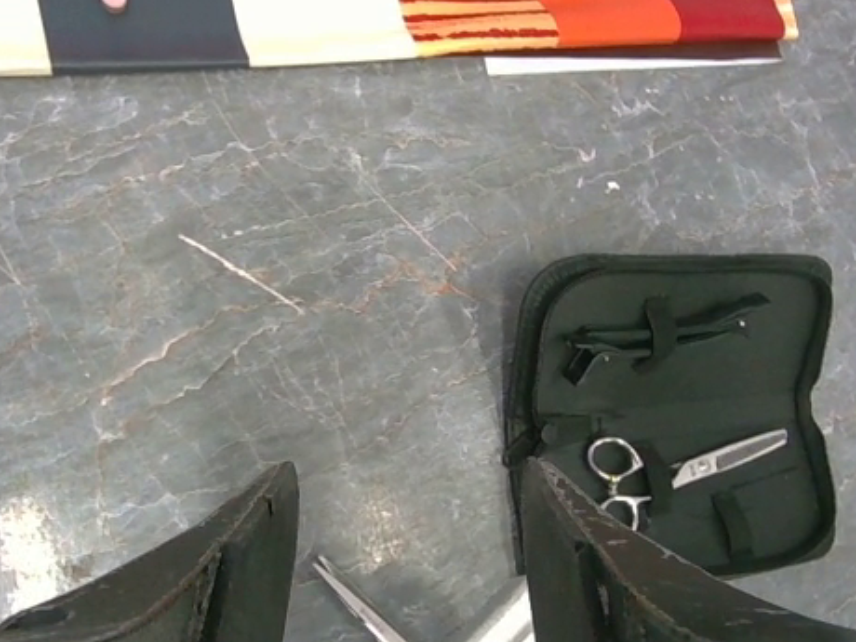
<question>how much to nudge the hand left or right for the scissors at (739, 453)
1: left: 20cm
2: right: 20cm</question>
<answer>2</answer>
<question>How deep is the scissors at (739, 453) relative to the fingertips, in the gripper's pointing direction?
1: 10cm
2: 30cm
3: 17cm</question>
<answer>3</answer>
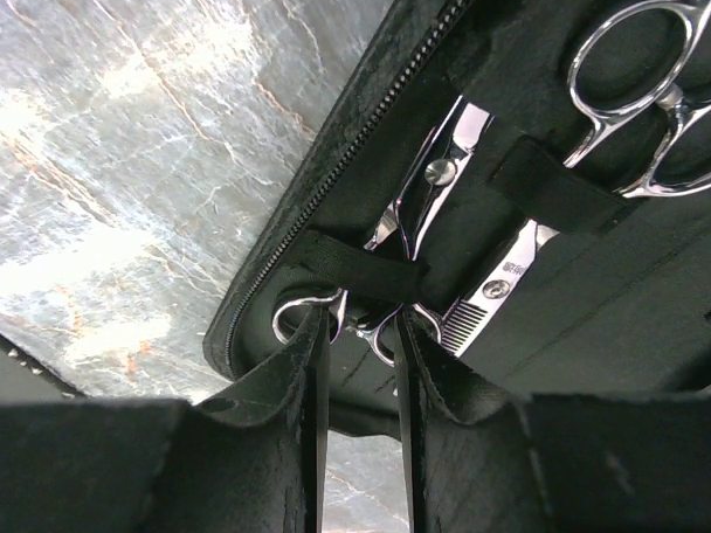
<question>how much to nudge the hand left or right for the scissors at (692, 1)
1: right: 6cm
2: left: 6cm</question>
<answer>1</answer>
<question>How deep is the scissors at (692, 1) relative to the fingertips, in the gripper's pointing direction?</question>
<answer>1cm.</answer>
